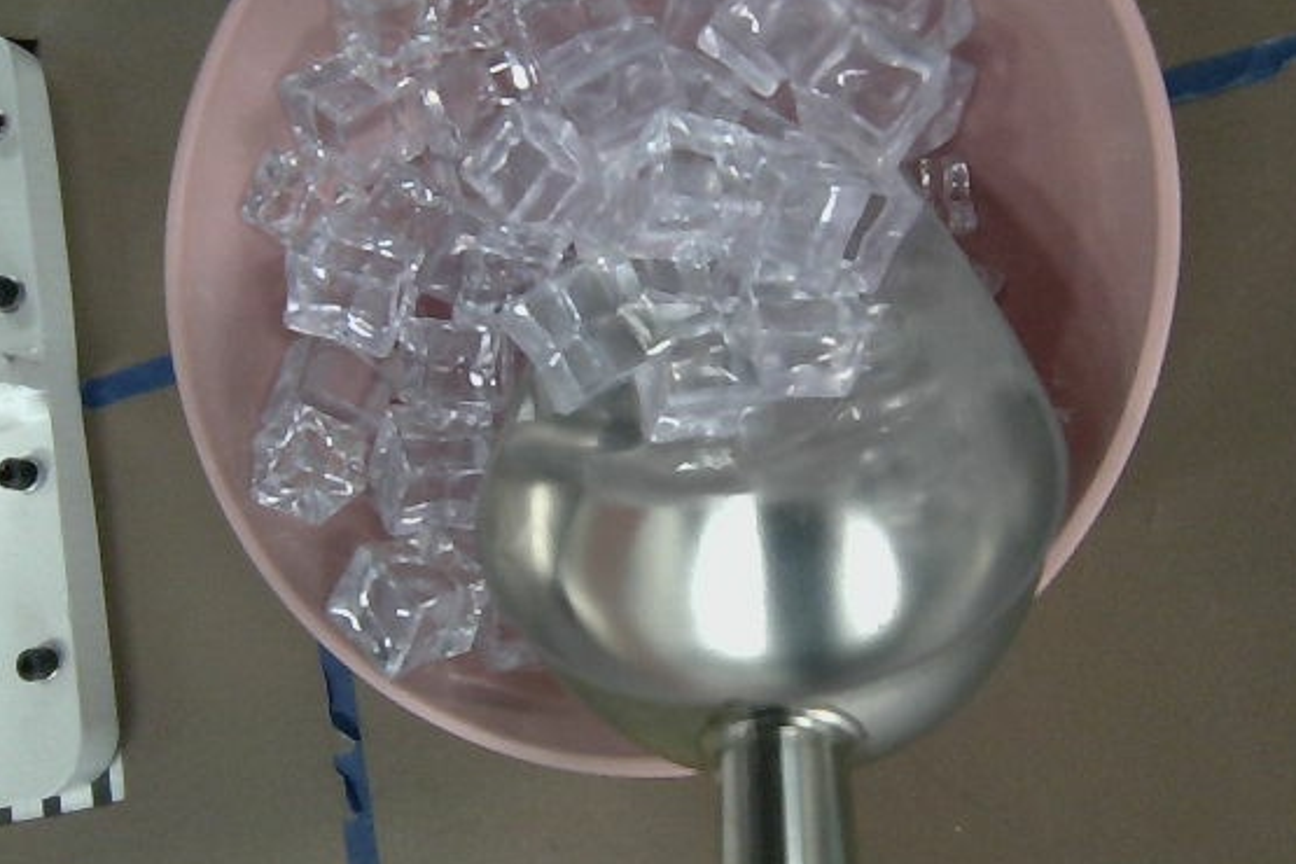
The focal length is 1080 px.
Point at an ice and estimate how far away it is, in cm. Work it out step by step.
Pixel: (414, 605)
Opposite edges: (359, 549), (465, 650)
Apparent size = √((465 - 359)² + (650 - 549)²) = 146 px
Actual size ≈ 3.3 cm
Depth = focal length · actual size / apparent size = 1080 · 3.3 / 146 = 24.4 cm
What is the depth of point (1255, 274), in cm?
26.9
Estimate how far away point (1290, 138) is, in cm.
27.0
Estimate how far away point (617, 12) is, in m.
0.223
